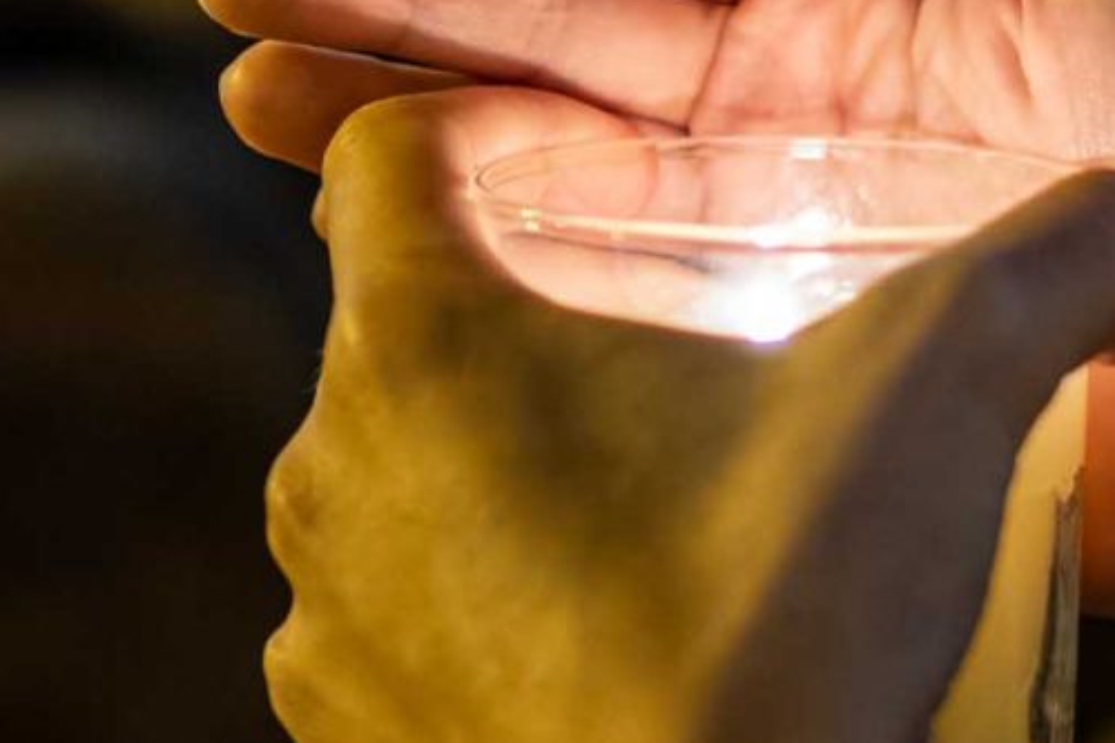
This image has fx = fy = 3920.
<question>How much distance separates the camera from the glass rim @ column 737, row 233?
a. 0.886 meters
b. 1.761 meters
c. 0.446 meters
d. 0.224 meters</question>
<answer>c</answer>
